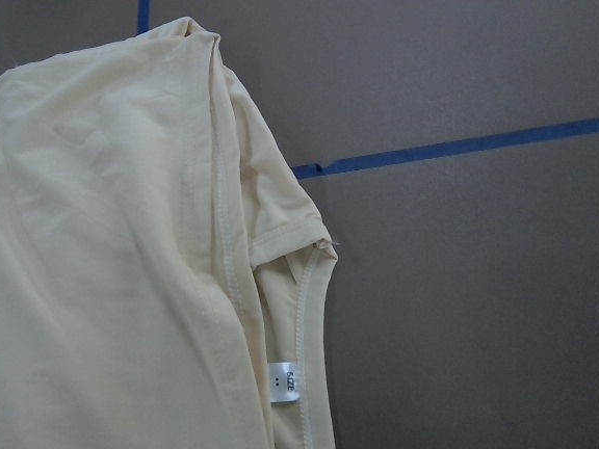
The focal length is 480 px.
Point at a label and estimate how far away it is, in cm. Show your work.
Position in the image: (283, 373)
Opposite edges: (282, 363), (285, 401)
Span in the image = sqrt((285 - 282)**2 + (401 - 363)**2) = 38 px
Real span ~ 2.0 cm
Distance from the camera = focal length * real span / span in the image = 480 * 2.0 / 38 = 25.3 cm
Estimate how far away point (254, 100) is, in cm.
35.2
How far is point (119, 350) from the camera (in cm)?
28.8
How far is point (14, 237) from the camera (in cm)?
32.8
